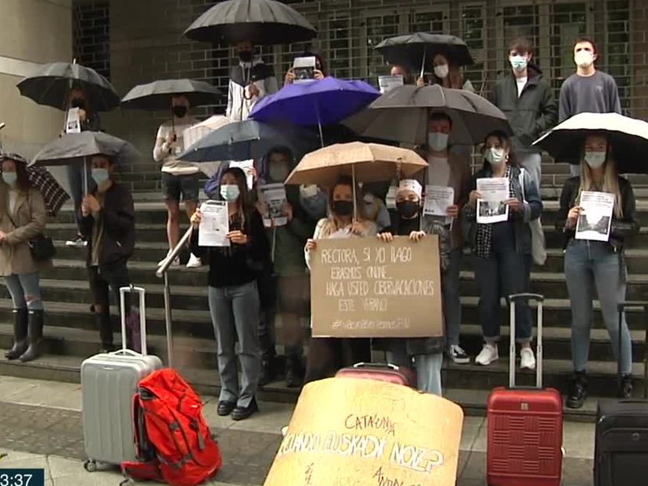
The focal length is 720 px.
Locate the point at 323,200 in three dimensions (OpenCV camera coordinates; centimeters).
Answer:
(0, -34, 572)

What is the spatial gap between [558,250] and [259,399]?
3.29 m

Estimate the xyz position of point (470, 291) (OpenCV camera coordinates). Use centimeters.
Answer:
(142, 47, 694)

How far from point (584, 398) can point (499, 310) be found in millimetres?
956

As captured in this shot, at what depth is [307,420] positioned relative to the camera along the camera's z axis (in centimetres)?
393

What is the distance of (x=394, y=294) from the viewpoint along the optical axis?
451 centimetres

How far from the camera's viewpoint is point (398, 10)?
11710 millimetres

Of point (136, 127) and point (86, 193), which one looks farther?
point (136, 127)

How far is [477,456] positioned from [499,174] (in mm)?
2092

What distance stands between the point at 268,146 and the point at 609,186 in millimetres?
2565

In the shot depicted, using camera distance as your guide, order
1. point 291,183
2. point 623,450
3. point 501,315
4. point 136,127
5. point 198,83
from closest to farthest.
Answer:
point 623,450
point 291,183
point 501,315
point 198,83
point 136,127

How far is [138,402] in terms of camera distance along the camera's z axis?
461 centimetres

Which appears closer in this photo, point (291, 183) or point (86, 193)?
point (291, 183)

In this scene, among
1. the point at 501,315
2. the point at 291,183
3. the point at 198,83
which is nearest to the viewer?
the point at 291,183

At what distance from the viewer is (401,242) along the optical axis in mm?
4471

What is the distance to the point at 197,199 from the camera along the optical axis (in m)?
7.68

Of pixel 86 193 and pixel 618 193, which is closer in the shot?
pixel 618 193

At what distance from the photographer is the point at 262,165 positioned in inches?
230

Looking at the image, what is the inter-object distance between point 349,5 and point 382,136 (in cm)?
738

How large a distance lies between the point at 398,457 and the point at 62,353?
4979mm

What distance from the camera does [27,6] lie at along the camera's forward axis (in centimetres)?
1203

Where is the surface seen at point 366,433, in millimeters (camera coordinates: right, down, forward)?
(223, 993, 3756)

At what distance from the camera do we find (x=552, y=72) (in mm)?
10599
